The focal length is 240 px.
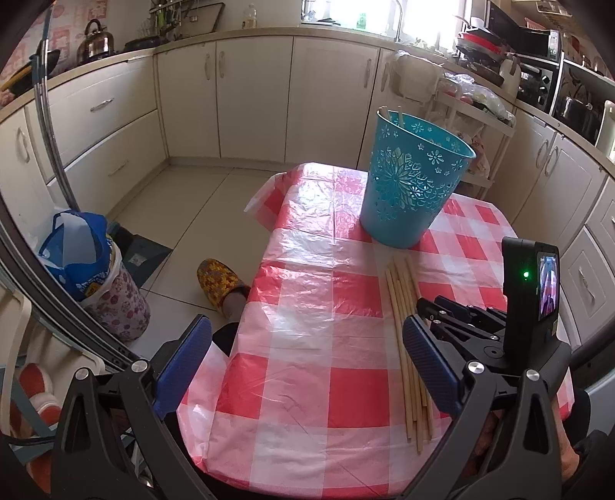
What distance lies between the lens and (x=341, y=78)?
82.8 cm

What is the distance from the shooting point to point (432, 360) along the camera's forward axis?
0.257 ft

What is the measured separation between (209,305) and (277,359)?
0.575 metres

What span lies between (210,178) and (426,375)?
1.311 m

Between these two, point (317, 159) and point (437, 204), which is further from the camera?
point (317, 159)

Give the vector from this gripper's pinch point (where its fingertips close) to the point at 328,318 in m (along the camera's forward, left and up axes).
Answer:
(0.098, -0.022, -0.033)

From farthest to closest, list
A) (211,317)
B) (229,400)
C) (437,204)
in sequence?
1. (211,317)
2. (437,204)
3. (229,400)

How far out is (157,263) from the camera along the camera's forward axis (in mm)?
756

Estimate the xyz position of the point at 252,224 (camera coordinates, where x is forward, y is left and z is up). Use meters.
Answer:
(0.963, 0.221, 0.108)

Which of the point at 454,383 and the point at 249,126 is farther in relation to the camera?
the point at 249,126

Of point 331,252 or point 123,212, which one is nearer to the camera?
point 331,252

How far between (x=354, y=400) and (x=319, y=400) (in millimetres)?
31

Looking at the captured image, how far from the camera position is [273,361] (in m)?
0.190

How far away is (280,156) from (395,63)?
0.741 m

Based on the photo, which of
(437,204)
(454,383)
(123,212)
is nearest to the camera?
(454,383)

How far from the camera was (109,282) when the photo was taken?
1.338 ft

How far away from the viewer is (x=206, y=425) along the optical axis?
0.153 metres

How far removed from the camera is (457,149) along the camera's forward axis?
25.3 cm

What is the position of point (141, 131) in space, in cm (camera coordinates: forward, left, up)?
(89.6, 85.5, 61.8)

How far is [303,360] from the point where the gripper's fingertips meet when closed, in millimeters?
90

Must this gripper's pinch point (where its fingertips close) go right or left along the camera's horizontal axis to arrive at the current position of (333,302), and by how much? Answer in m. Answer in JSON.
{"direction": "right", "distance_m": 0.029}

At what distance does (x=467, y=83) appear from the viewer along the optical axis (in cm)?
53.8

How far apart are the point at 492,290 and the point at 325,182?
33.4cm

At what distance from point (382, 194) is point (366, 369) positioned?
200mm

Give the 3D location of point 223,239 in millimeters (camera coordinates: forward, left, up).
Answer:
(889, 323, 42)

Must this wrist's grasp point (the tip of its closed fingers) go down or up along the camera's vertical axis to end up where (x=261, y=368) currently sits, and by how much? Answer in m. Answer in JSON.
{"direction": "down", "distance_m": 0.067}

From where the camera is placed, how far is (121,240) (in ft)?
1.995
